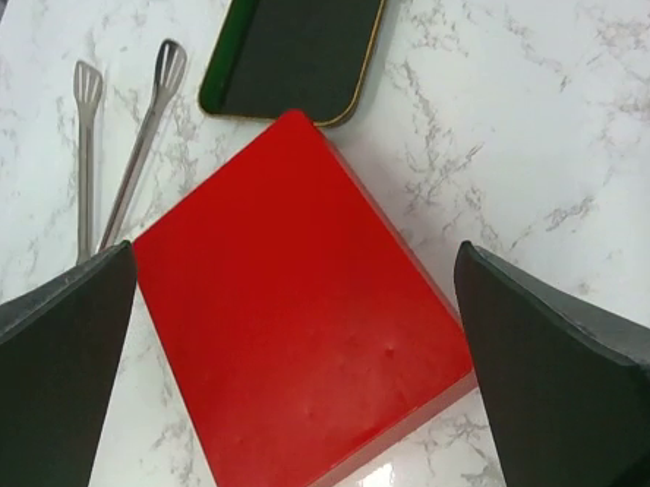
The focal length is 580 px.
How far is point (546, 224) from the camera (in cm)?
41.7
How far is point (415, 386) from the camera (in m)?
0.351
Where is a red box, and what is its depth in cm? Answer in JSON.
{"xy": [312, 342], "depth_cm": 39.1}
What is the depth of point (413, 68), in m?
0.516
